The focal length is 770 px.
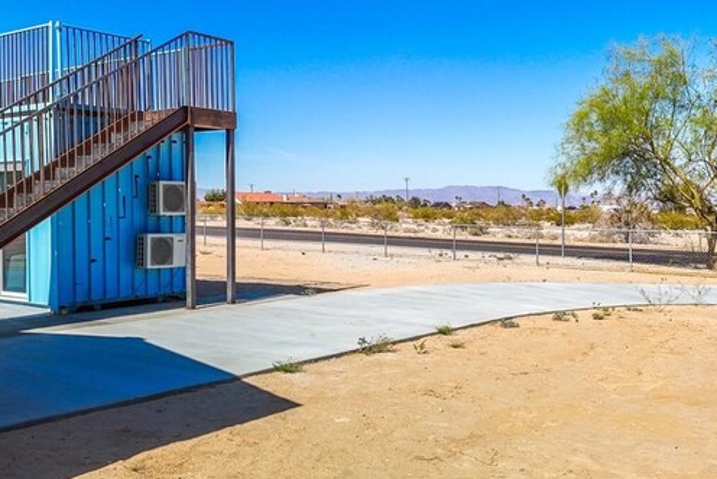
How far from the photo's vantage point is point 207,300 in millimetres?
14906

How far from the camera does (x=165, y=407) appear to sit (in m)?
7.47

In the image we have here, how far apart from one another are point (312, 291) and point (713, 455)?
1123cm

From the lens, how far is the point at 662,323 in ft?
44.2

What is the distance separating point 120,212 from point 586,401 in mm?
8770

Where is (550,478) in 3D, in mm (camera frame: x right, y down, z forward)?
(1395, 1737, 5661)

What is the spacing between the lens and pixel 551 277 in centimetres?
2259

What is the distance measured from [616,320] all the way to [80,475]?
413 inches

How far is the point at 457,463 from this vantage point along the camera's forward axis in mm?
5975

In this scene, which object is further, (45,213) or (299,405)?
(45,213)

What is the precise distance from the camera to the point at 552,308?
14856 mm

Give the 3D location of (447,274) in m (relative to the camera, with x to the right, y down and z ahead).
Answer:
(2.64, 1.03, 22.96)

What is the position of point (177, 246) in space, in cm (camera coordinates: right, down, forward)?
(-329, 13, 1407)

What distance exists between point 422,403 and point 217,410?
6.66 ft

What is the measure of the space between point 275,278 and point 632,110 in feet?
48.6

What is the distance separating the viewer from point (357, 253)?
1231 inches

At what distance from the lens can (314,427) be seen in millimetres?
6887

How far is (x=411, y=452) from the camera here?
20.5ft

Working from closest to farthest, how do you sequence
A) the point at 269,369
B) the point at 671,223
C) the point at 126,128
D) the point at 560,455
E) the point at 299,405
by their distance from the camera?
the point at 560,455
the point at 299,405
the point at 269,369
the point at 126,128
the point at 671,223

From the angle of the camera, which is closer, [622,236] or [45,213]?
[45,213]

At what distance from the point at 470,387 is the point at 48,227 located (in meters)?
7.50

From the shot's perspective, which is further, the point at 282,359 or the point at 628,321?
the point at 628,321

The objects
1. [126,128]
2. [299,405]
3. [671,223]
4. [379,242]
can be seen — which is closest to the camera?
[299,405]
